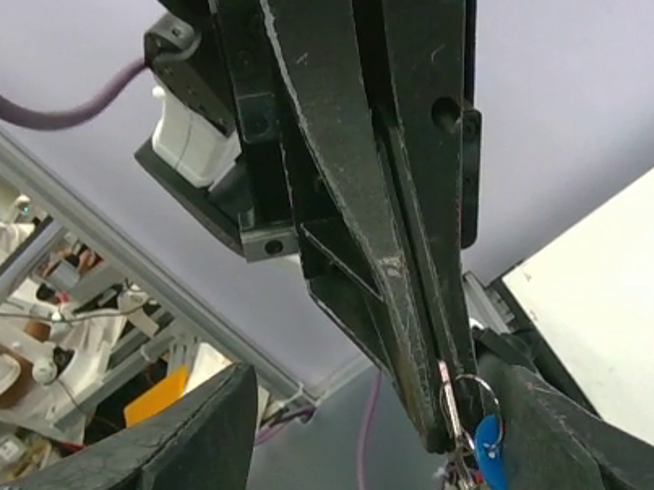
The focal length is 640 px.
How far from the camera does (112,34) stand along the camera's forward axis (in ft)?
2.164

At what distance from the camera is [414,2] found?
0.155 meters

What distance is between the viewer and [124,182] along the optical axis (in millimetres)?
726

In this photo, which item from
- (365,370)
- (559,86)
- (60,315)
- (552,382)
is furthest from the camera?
(60,315)

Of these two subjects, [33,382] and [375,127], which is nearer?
[375,127]

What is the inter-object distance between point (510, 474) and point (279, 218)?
11.5 centimetres

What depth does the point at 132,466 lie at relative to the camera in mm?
86

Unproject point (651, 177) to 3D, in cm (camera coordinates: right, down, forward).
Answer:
(40.0, -8.4, 76.1)

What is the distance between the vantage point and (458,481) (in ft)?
0.470

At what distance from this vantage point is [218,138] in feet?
1.371

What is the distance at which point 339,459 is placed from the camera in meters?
0.774

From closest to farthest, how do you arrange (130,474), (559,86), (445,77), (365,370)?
(130,474), (445,77), (559,86), (365,370)

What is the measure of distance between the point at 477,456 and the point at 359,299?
2.75 inches

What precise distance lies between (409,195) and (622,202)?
700mm

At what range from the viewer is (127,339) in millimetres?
1428

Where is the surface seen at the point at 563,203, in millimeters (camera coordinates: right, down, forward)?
(314, -55, 831)

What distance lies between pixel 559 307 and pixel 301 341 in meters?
0.339

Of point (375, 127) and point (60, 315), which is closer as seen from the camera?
point (375, 127)

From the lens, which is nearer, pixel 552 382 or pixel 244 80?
pixel 244 80

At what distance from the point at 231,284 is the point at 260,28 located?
65.2cm

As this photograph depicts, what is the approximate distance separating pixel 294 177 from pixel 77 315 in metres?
1.297

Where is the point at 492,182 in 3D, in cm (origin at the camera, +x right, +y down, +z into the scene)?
(20.9, -7.9, 80.1)

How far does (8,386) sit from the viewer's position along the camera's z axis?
1.394 metres
